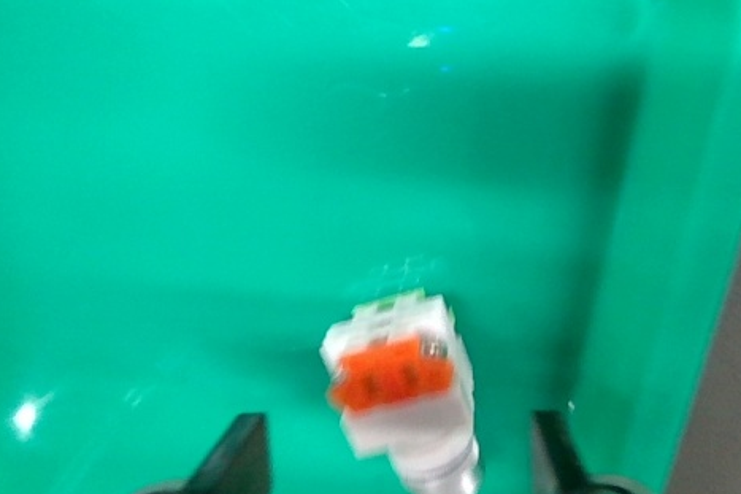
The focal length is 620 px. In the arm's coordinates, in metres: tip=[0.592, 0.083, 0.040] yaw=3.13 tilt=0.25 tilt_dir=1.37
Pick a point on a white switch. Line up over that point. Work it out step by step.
White switch: pixel (400, 393)
Going straight down, the gripper lands at: (406, 430)
Error right in the picture ≈ -0.001 m
Error up in the picture ≈ 0.013 m
Picture right, in the arm's axes = (cos(yaw), sin(yaw)) = (cos(3.13), sin(3.13)) = (-1.000, 0.012)
Picture up, in the arm's axes = (-sin(yaw), cos(yaw)) = (-0.012, -1.000)
Move = error right * picture right + error up * picture up = -0.001 * (-1.000, 0.012) + 0.013 * (-0.012, -1.000) = (0.001, -0.013) m
New position = tip + move = (0.592, 0.083) + (0.001, -0.013) = (0.593, 0.070) m
Distance to move = sqrt(0.001^2 + (-0.013)^2) = 0.013 m
Lined up to begin with (within 0.02 m)? 0.013 < 0.02, so yes
